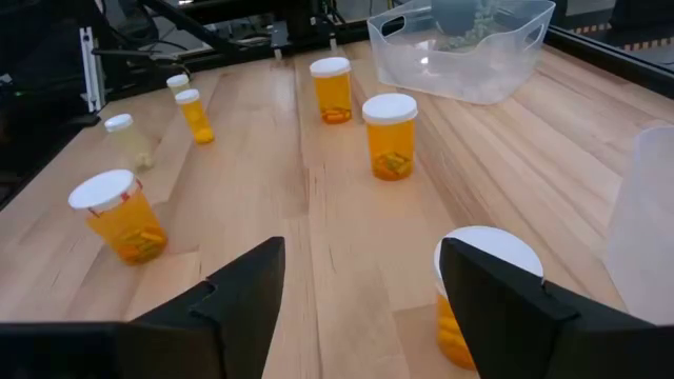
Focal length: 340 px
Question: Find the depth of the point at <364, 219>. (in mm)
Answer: Along the camera's viewing axis, the point at <364, 219> is 277mm out.

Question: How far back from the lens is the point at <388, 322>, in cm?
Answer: The point at <388, 322> sits 20.5cm from the camera.

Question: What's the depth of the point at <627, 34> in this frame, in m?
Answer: Looking through the camera, the point at <627, 34> is about 2.923m away.

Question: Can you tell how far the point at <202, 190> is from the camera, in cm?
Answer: The camera sees the point at <202, 190> at a depth of 34.1cm.

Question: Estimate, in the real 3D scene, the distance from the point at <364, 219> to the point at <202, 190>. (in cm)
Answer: Measured in 3D, the distance from the point at <364, 219> to the point at <202, 190> is 17.1cm.

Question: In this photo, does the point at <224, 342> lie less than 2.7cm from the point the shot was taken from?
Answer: no

